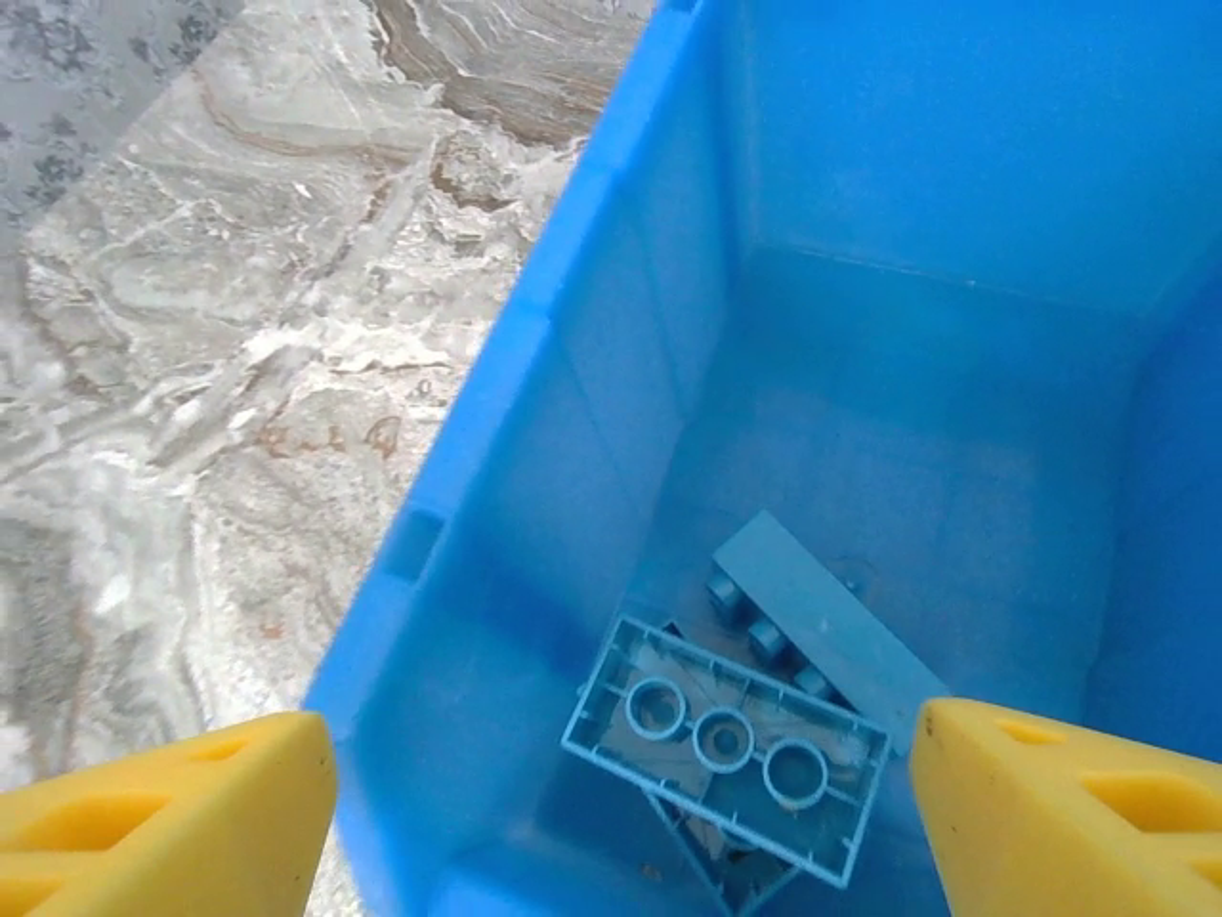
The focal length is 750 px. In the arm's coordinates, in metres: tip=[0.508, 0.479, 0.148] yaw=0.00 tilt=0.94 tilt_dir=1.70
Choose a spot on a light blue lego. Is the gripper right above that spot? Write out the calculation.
Light blue lego: at (783, 581)
Spot straight below the gripper: (682, 786)
Offset right in the picture ≈ 0.026 m
Offset up in the picture ≈ 0.048 m
Picture right, in the arm's axes = (cos(yaw), sin(yaw)) = (cos(0.00), sin(0.00)) = (1.000, 0.000)
Picture up, in the arm's axes = (-sin(yaw), cos(yaw)) = (0.000, 1.000)
Move = offset right × picture right + offset up × picture up = 0.026 × (1.000, 0.000) + 0.048 × (0.000, 1.000) = (0.026, 0.048) m
Goal = tip + move = (0.508, 0.479) + (0.026, 0.048) = (0.534, 0.527) m
Length of the move = √(0.026² + 0.048²) = 0.055 m
Lined up (within 0.02 m)? 0.055 ≥ 0.02, so no
